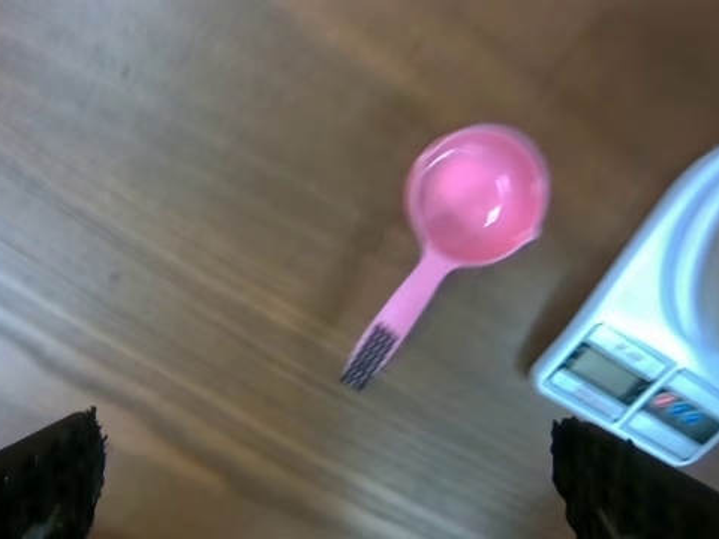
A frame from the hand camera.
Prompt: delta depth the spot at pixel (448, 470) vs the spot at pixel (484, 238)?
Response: 0.060 m

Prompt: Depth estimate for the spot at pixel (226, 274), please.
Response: 0.281 m

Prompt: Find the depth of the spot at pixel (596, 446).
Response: 0.088 m

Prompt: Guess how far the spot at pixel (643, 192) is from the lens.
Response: 0.310 m

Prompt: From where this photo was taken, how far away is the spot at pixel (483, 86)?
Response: 0.276 m

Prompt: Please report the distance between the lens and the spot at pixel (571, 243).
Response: 0.311 m

